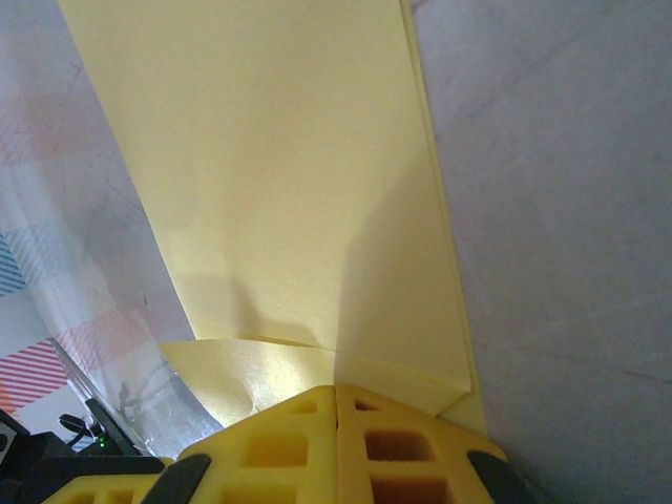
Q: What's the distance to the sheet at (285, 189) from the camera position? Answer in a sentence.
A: The sheet at (285, 189) has a depth from the camera of 8.0 cm.
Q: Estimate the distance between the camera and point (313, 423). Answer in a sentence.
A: The depth at point (313, 423) is 7.3 cm.
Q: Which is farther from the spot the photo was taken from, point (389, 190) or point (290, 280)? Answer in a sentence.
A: Between point (290, 280) and point (389, 190), the one that lies farther from the camera is point (290, 280).
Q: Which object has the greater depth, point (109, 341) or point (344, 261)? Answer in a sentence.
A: In terms of distance to the camera, between point (109, 341) and point (344, 261) the larger belongs to point (109, 341).
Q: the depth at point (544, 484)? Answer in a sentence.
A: The depth of point (544, 484) is 6.2 cm.
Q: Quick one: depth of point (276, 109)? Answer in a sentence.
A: The estimated depth of point (276, 109) from the camera is 7.4 cm.
